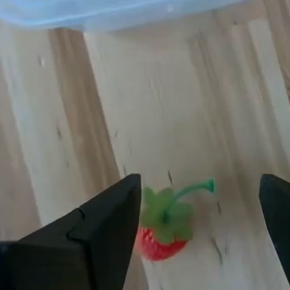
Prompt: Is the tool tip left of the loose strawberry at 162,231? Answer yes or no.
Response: no

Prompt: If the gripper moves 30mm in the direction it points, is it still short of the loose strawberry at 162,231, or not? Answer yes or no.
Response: no

